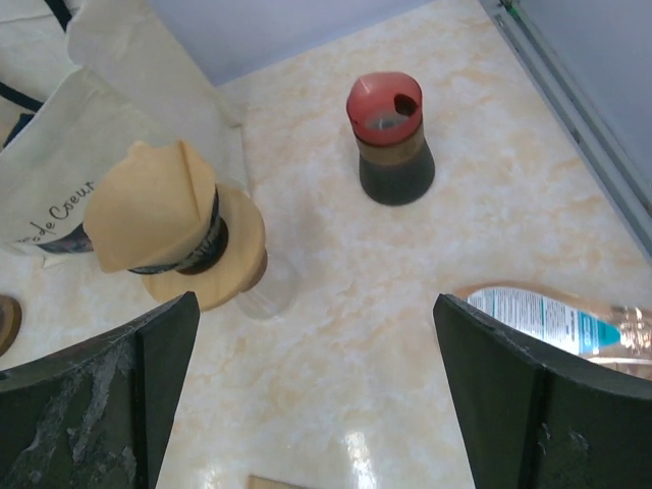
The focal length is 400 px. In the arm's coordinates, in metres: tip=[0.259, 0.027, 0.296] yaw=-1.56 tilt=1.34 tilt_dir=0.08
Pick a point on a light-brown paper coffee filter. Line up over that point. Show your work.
Light-brown paper coffee filter: at (150, 208)
Going straight down, the gripper lands at: (397, 390)
Gap right in the picture ≈ -0.152 m
Gap up in the picture ≈ 0.110 m
Picture right, in the arm's axes = (cos(yaw), sin(yaw)) = (cos(-1.56), sin(-1.56)) = (0.011, -1.000)
Picture up, in the arm's axes = (-sin(yaw), cos(yaw)) = (1.000, 0.011)
Move = gap right × picture right + gap up × picture up = -0.152 × (0.011, -1.000) + 0.110 × (1.000, 0.011) = (0.108, 0.153) m
New position = tip + move = (0.259, 0.027) + (0.108, 0.153) = (0.367, 0.180) m
Distance to move = √(0.108² + 0.153²) = 0.187 m
Lined up to begin with (within 0.02 m)? 0.187 ≥ 0.02, so no
